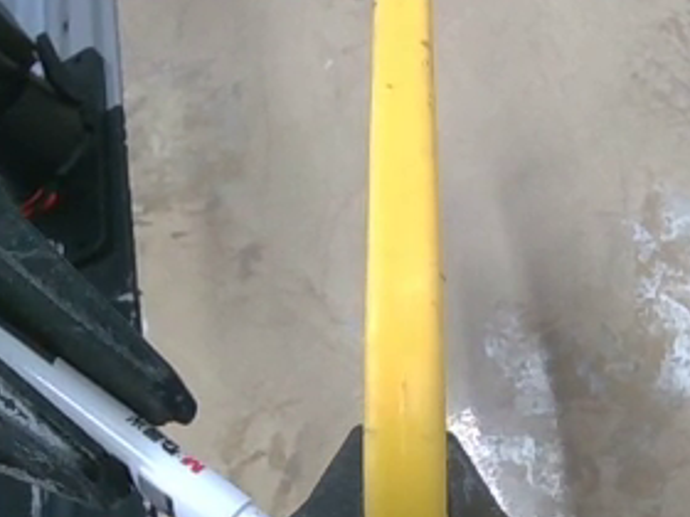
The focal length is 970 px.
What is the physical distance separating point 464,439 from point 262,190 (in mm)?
209

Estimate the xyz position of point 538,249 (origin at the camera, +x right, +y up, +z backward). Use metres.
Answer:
(0.086, 0.004, -0.427)

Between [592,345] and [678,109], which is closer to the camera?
[592,345]

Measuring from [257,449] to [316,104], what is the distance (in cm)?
21.2

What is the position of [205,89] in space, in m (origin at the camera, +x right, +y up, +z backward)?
(-0.086, 0.104, -0.623)

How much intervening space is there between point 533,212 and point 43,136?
1.034ft

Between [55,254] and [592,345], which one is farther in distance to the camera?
[592,345]

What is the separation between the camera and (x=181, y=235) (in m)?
0.555

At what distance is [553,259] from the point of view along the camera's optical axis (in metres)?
0.421

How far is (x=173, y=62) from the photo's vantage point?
65.8 cm

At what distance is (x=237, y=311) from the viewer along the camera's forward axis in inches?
19.60

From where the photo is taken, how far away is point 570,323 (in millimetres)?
398

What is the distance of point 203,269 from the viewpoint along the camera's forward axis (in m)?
0.529

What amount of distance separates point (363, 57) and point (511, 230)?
17.2cm

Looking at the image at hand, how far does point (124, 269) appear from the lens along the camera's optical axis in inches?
22.05

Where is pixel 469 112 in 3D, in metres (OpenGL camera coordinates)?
(0.064, 0.074, -0.496)

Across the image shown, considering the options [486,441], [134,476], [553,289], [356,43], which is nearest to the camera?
[134,476]

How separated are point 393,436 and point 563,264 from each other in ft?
1.154

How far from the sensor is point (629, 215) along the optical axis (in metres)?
0.413

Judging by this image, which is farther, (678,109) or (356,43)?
(356,43)

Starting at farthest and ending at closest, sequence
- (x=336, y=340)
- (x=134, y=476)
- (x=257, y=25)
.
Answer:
(x=257, y=25), (x=336, y=340), (x=134, y=476)

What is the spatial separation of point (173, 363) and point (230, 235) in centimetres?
7.9

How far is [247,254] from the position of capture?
518mm
